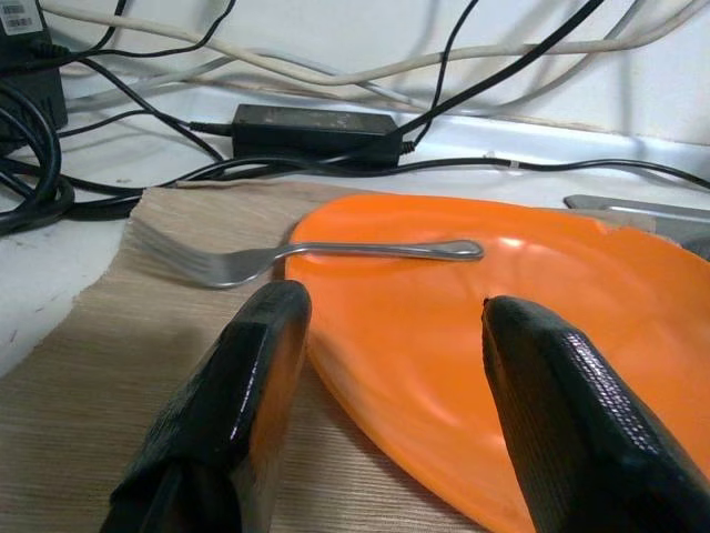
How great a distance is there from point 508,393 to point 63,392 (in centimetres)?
15.1

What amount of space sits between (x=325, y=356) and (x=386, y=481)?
0.162 feet

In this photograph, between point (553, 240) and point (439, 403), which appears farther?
point (553, 240)

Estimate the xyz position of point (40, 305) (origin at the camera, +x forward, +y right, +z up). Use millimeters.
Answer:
(195, -140, -16)

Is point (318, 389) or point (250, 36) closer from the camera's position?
point (318, 389)

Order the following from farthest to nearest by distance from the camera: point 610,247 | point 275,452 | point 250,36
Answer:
point 250,36 → point 610,247 → point 275,452

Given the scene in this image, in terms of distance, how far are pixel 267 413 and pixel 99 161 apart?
31.3 cm

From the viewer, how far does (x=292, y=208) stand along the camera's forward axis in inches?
10.88

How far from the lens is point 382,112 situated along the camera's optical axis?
387mm

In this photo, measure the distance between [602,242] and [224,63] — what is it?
0.31 metres

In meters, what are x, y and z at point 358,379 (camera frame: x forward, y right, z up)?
(0.167, -0.001, -0.041)

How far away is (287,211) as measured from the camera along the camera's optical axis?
272 mm

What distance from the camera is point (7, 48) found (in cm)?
30.1

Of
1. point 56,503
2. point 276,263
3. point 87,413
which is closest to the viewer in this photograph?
point 56,503

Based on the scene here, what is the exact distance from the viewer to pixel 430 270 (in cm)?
24.2

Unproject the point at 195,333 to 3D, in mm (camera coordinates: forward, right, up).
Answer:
(186, -68, -27)

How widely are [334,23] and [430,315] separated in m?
0.27

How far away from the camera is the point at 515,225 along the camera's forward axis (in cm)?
28.7

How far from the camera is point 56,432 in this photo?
0.470 ft

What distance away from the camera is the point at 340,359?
0.567ft

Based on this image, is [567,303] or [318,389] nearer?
[318,389]

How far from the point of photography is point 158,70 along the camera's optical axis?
1.214 feet

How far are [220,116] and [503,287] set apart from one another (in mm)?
285
